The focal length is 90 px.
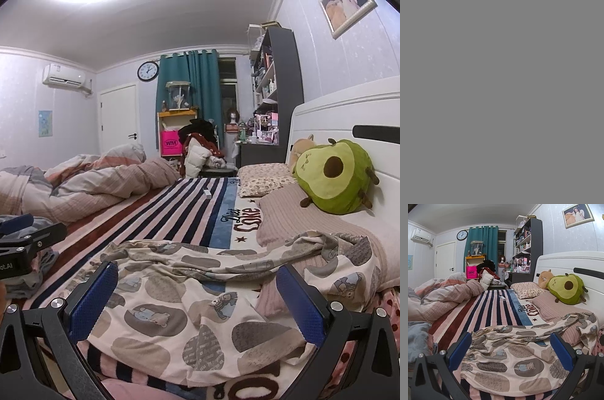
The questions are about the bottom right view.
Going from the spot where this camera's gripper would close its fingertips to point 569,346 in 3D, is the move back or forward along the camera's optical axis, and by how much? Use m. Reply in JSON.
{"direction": "back", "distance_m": 0.063}

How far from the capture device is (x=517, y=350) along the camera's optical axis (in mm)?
336

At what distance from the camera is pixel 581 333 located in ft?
0.921

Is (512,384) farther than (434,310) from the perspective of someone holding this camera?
No

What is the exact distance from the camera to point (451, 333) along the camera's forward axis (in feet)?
1.393

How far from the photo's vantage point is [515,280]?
157.9 cm

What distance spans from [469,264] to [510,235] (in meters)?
1.672

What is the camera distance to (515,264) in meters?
2.365

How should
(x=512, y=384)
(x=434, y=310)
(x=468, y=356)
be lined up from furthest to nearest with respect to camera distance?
(x=434, y=310) → (x=468, y=356) → (x=512, y=384)

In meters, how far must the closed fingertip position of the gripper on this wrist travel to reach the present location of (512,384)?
0.217

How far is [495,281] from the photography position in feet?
6.701

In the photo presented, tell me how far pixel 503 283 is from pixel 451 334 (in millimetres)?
1890

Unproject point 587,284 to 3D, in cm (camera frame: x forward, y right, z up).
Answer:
(54.0, 68.3, 15.7)

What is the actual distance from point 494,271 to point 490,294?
3.926 feet

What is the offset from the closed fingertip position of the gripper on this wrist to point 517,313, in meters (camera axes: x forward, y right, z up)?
(0.563, 0.078, -0.048)

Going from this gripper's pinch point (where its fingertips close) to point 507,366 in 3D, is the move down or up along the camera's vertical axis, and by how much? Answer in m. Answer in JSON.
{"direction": "down", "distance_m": 0.183}

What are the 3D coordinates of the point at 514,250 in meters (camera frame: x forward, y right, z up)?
(2.586, 0.244, 1.634)

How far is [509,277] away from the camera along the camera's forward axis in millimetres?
1812

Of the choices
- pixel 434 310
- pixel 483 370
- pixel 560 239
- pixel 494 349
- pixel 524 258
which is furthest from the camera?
pixel 524 258

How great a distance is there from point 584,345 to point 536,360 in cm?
23.6

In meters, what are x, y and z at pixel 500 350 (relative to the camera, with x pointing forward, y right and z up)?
(0.333, -0.026, -0.195)

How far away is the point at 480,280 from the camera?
2159 mm

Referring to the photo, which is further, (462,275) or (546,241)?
(546,241)

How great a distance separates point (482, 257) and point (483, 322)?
8.149ft

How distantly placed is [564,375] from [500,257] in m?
3.169

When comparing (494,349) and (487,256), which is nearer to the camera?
(494,349)

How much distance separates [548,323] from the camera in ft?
1.586
